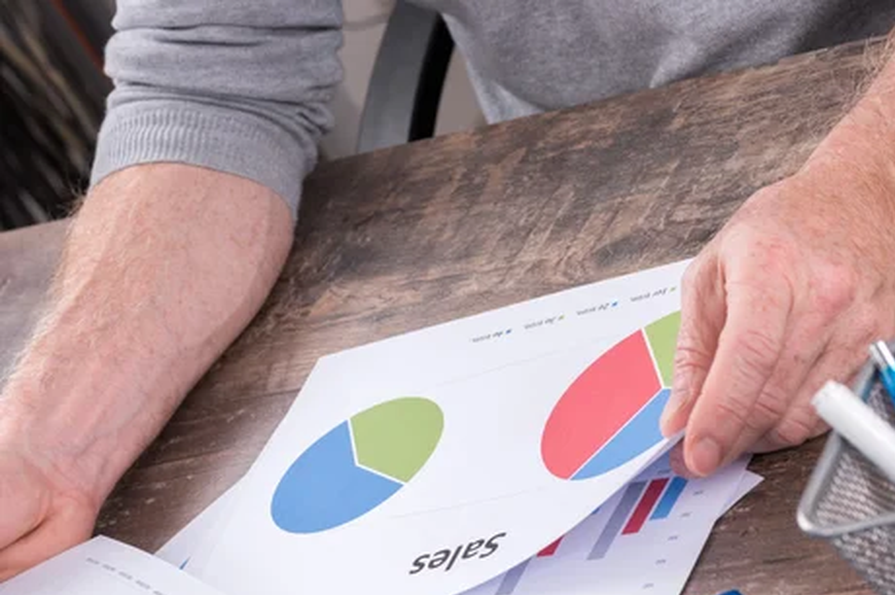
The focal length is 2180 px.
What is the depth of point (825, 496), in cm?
70.4
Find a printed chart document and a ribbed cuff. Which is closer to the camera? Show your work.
Printed chart document: pixel (555, 578), depth ≈ 88.8 cm
Ribbed cuff: pixel (203, 144), depth ≈ 125.2 cm
Compare the depths: 88.8 < 125.2
Answer: printed chart document
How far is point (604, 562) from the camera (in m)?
0.88
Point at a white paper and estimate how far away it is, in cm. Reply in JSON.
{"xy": [454, 477], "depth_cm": 95.7}
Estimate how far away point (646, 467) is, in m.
0.91
